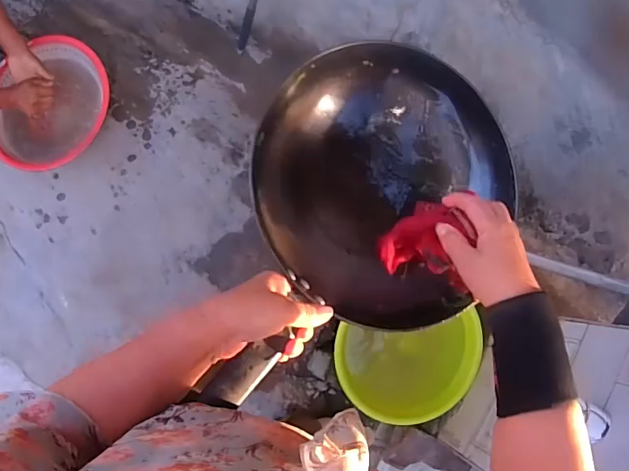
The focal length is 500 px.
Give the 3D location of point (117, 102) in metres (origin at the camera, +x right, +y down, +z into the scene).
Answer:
(-0.532, -0.349, 1.221)

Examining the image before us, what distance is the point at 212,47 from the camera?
1344mm

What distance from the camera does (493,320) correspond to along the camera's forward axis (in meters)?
0.393

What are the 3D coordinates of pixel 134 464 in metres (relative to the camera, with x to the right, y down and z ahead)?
(-0.100, 0.129, 0.243)

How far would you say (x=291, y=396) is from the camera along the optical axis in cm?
125.5

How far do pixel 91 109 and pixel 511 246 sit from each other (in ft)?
3.523

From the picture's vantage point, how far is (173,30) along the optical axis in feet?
4.342

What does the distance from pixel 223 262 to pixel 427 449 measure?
71.5 cm

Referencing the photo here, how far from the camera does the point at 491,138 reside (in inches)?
21.39

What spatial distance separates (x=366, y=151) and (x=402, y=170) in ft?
0.155

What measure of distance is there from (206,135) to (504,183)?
908 mm

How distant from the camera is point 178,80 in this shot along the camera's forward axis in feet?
4.187

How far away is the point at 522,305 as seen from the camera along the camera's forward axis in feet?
1.245

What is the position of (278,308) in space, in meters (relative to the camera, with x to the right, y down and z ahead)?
(-0.030, 0.061, 0.411)

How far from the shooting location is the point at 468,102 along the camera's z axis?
541 mm

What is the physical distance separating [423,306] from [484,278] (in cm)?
12.0

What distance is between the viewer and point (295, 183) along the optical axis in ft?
1.726
